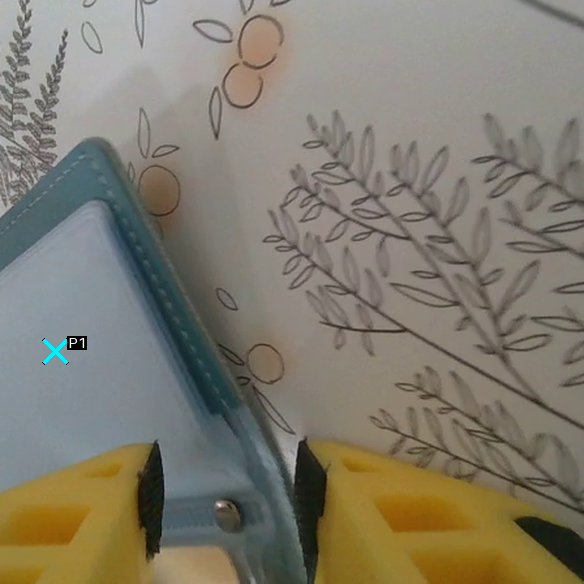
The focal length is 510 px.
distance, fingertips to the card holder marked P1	0.050 m
